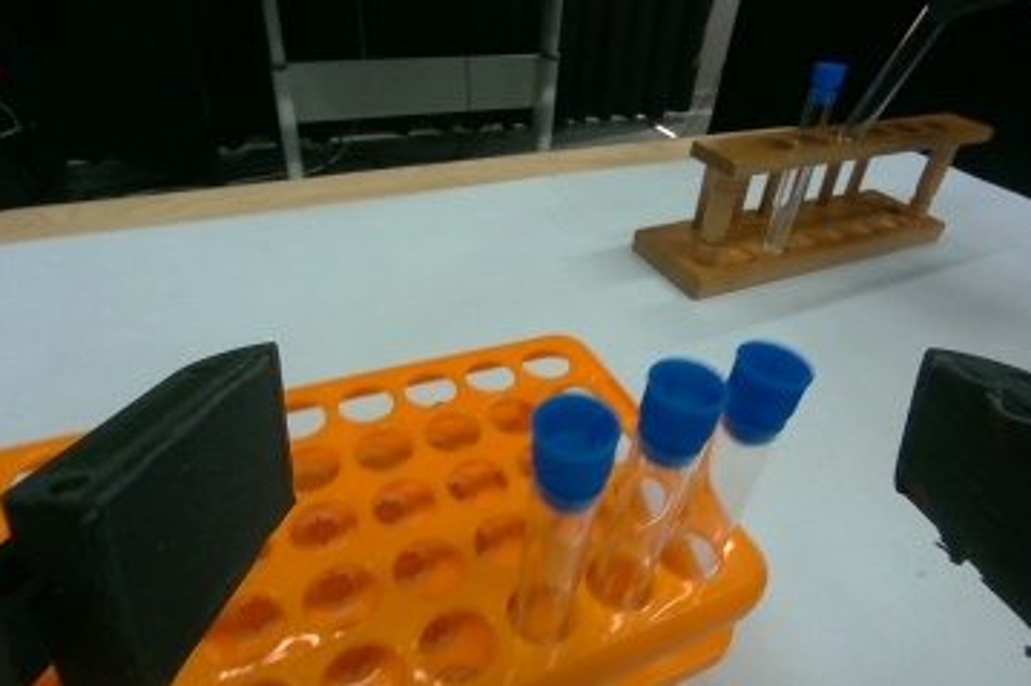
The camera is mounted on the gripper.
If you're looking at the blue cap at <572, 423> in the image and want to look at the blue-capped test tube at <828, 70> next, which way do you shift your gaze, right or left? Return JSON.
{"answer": "right"}
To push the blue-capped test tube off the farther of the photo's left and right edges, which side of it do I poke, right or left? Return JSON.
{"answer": "right"}
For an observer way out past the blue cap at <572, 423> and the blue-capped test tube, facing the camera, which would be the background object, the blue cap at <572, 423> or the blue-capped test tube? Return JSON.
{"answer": "the blue cap"}
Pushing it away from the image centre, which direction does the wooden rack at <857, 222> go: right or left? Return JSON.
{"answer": "right"}
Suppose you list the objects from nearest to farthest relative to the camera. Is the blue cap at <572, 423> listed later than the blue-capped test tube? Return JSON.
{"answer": "no"}
